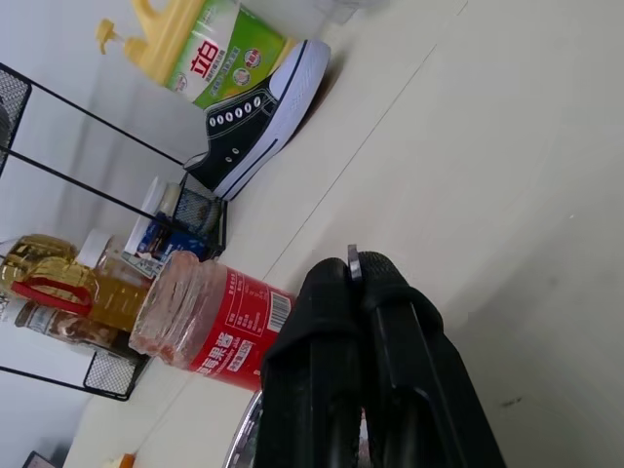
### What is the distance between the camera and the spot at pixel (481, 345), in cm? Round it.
Estimated at 12 centimetres.

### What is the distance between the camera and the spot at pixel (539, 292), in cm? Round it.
Estimated at 11 centimetres.

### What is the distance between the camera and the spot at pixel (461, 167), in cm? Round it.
Estimated at 17 centimetres.

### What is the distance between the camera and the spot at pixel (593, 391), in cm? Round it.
Estimated at 9 centimetres.

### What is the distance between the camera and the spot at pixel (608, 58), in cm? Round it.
Estimated at 13 centimetres.

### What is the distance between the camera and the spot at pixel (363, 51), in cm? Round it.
Estimated at 36 centimetres.

